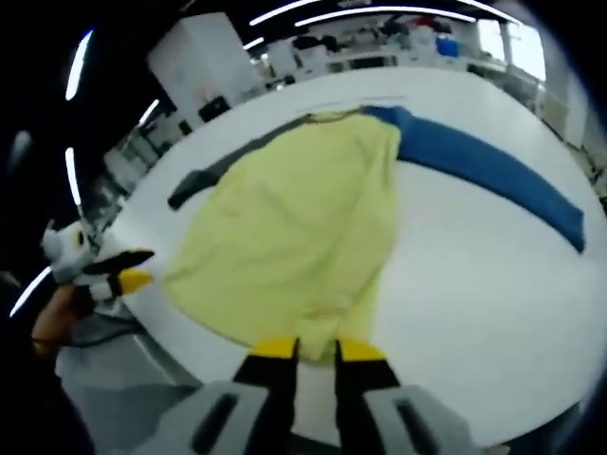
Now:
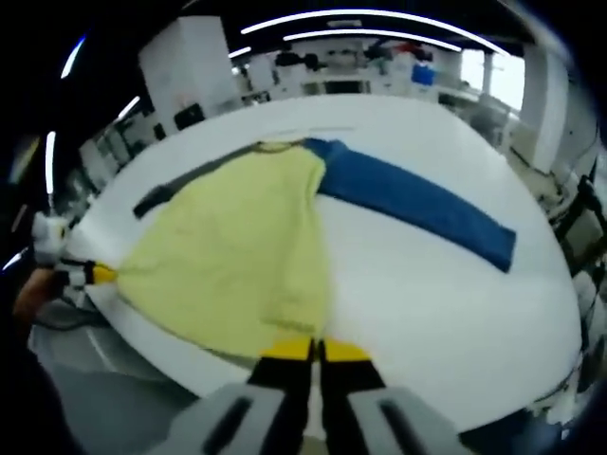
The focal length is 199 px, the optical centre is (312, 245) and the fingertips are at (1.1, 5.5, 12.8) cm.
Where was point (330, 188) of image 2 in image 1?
[408, 154]
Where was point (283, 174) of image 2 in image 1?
[349, 143]
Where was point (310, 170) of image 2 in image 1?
[382, 136]
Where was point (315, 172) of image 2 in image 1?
[390, 138]
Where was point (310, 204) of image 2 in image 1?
[388, 171]
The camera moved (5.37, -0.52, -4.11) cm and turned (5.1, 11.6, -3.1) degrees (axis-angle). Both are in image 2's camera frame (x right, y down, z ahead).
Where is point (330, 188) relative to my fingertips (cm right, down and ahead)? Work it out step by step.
In image 1: (408, 154)
Lens distortion: too large to triangulate
Estimated depth ~ 27.6 cm
Right of the camera ~ 2.6 cm
Down from the camera ~ -8.1 cm
Offset = (right, down, depth) - fingertips = (2.6, -8.1, 27.6) - (1.1, 5.5, 12.8) = (1.5, -13.6, 14.8) cm
Would closing now pinch that exact spot? no
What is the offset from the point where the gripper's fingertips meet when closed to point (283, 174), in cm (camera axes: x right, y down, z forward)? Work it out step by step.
In image 1: (349, 143)
Lens distortion: too large to triangulate
Estimated depth ~ 31.8 cm
Right of the camera ~ -4.9 cm
Down from the camera ~ -11.9 cm
Offset = (right, down, depth) - fingertips = (-4.9, -11.9, 31.8) - (1.1, 5.5, 12.8) = (-6.0, -17.4, 19.0) cm
Would closing now pinch that exact spot? no
